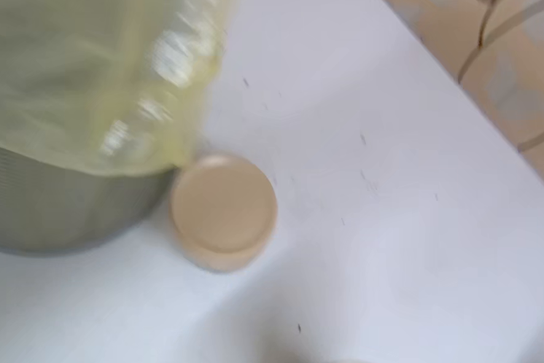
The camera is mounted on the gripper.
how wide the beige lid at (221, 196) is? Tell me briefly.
Around 0.079 m across.
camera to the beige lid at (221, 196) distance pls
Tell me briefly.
Estimated at 0.310 m.
